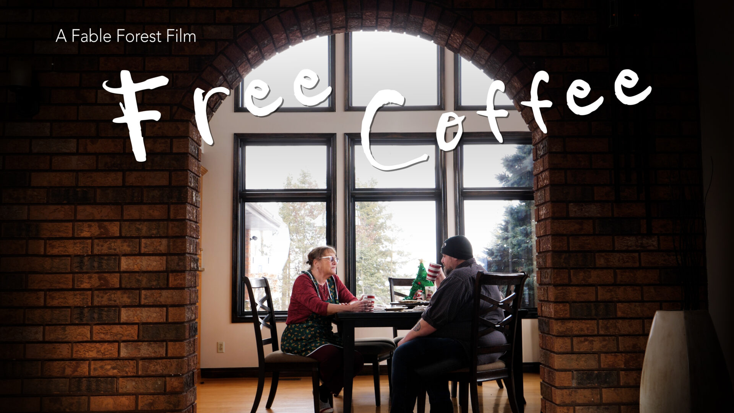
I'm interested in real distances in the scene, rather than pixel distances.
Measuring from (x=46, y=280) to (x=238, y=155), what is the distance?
123 inches

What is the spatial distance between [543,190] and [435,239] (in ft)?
9.42

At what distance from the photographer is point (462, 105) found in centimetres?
594

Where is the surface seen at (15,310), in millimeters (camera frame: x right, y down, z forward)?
(-1782, 526, 2850)

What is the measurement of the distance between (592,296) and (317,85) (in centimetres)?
400

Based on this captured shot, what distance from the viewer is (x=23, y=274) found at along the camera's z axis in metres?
2.87

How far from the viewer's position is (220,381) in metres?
5.41

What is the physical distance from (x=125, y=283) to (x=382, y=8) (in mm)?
1994

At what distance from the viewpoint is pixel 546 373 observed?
2.97 meters

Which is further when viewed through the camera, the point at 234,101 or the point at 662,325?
the point at 234,101

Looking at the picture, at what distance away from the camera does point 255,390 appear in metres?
4.91

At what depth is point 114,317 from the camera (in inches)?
113

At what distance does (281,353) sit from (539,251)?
1761mm

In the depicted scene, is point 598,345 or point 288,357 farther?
point 288,357

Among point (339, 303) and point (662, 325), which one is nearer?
point (662, 325)

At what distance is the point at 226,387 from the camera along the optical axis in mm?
5090

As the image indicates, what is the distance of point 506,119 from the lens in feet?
19.6

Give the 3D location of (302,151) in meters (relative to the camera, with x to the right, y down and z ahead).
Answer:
(-0.68, -0.58, 5.93)

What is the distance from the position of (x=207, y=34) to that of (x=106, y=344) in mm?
1698

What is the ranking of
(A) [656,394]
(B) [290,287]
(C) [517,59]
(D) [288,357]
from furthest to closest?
(B) [290,287] → (D) [288,357] → (C) [517,59] → (A) [656,394]

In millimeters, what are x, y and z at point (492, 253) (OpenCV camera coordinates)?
(1324, 492, 5910)

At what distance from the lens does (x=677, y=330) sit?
2600 millimetres

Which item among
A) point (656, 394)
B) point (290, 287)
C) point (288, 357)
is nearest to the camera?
point (656, 394)
